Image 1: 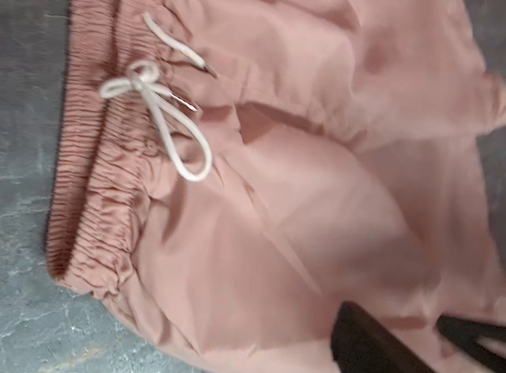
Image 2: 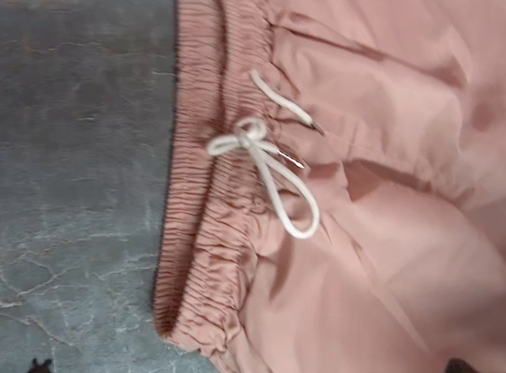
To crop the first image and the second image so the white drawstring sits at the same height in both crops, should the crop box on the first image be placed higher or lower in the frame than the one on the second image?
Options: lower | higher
higher
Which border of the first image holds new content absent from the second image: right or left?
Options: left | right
right
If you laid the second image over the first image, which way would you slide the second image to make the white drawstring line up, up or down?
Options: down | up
up
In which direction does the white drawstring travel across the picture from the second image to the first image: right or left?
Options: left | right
left
